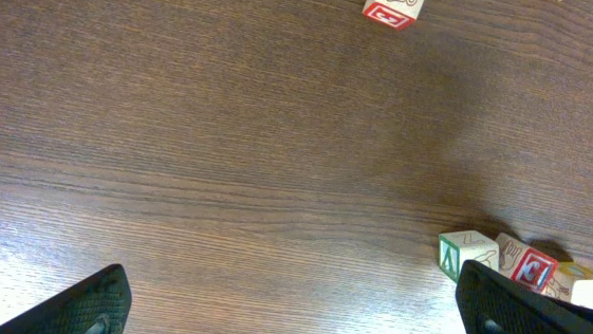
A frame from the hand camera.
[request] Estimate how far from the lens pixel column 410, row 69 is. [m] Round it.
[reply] The depth is 0.25m.
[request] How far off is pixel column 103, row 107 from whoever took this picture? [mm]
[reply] Depth: 232mm.
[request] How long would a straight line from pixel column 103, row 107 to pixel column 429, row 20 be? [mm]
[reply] Approximately 239mm.
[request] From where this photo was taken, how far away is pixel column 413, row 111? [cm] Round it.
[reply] Looks like 26cm.
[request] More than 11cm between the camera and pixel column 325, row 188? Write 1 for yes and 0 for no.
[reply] 1
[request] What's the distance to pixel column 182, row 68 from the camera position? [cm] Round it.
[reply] Somewhere near 23cm.
